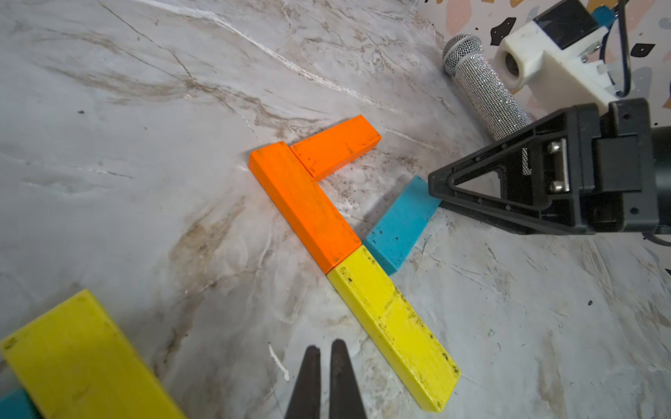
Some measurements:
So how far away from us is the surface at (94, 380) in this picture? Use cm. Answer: 9.4 cm
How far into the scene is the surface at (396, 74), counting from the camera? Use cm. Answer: 34.6 cm
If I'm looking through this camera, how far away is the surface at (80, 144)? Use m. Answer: 0.141 m
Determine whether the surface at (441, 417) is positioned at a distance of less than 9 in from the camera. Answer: Yes
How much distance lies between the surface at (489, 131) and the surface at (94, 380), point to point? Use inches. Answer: 16.6 in
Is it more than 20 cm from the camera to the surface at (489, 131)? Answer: Yes
